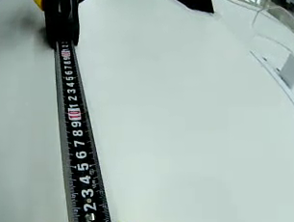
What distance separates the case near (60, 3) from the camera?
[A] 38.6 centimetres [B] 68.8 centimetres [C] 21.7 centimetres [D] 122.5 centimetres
[C]
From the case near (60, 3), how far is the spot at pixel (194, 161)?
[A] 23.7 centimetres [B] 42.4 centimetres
[A]
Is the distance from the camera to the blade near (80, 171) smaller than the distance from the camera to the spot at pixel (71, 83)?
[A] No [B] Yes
[B]
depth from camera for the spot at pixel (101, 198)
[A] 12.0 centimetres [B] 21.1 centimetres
[A]
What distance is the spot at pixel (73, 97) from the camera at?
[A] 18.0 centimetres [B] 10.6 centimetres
[A]
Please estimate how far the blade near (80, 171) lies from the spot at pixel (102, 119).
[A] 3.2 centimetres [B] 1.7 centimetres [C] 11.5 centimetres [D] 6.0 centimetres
[D]
